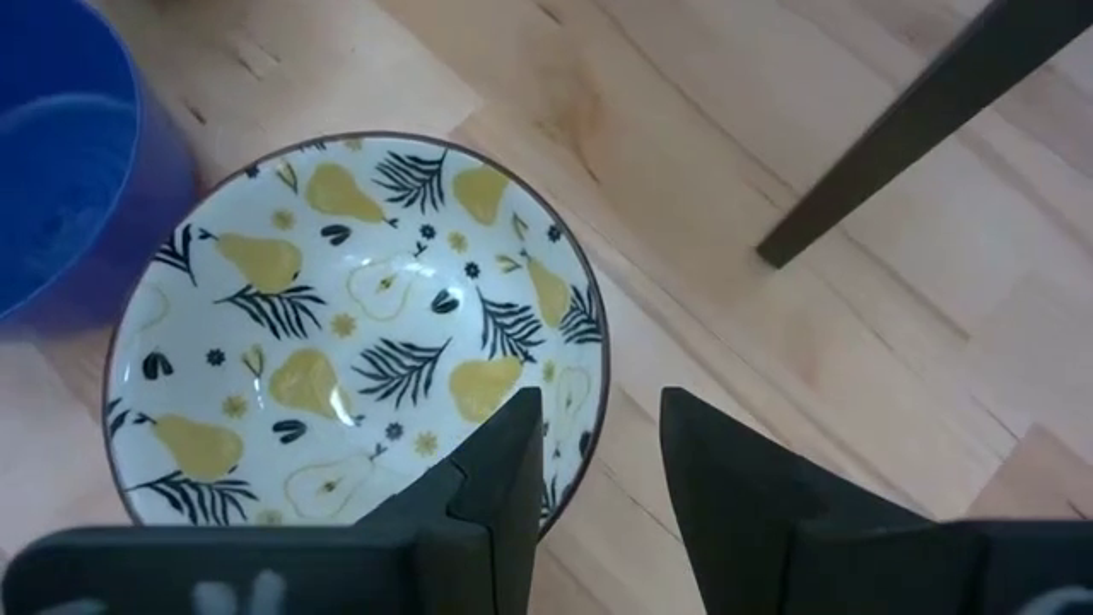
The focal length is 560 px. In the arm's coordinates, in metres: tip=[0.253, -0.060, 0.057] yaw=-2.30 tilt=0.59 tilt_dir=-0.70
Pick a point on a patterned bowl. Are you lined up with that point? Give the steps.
Patterned bowl: at (344, 325)
Where the gripper would land: (595, 411)
Offset right in the picture ≈ -0.074 m
Offset up in the picture ≈ 0.028 m
Picture right, in the arm's axes = (cos(yaw), sin(yaw)) = (cos(-2.30), sin(-2.30)) = (-0.666, -0.746)
Picture up, in the arm's axes = (-sin(yaw), cos(yaw)) = (0.746, -0.666)
Move = offset right × picture right + offset up × picture up = -0.074 × (-0.666, -0.746) + 0.028 × (0.746, -0.666) = (0.070, 0.037) m
Goal = tip + move = (0.253, -0.060) + (0.070, 0.037) = (0.323, -0.023) m
Length of the move = √(0.070² + 0.037²) = 0.079 m
Lined up (within 0.02 m)? 0.079 ≥ 0.02, so no
